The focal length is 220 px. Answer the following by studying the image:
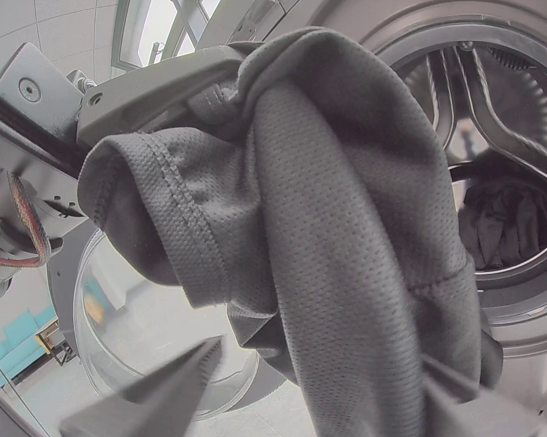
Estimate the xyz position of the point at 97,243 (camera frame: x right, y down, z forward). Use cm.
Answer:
(-24.3, 3.3, 26.2)

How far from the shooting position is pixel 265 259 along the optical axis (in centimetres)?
7.1

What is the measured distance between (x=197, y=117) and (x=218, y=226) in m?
0.044

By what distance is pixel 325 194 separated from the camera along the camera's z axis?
0.055 m

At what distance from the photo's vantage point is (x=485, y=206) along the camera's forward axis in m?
0.263

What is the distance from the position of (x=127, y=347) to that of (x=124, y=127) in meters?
0.354

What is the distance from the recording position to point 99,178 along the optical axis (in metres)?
0.059

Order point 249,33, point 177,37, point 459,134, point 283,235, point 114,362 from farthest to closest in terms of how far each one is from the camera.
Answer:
point 177,37 > point 459,134 > point 114,362 > point 249,33 > point 283,235

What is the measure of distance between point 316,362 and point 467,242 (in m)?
0.369

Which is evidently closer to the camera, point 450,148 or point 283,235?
point 283,235

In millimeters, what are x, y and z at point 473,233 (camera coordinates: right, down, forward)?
(315, 23, 271)

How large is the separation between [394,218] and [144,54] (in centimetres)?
307.3

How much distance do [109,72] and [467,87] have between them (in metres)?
3.659

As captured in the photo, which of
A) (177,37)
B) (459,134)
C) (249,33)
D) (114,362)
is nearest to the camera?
(249,33)

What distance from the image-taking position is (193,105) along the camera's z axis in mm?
75

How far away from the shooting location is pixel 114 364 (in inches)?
10.74

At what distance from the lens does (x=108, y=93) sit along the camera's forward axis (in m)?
0.070

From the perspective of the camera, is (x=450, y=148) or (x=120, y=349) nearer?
(x=120, y=349)

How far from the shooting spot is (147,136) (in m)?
0.058

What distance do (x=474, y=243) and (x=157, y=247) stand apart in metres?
0.403

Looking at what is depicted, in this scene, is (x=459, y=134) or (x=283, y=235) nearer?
(x=283, y=235)

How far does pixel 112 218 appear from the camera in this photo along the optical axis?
2.61 inches

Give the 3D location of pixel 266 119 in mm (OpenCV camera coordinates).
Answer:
(-2, -29, 61)
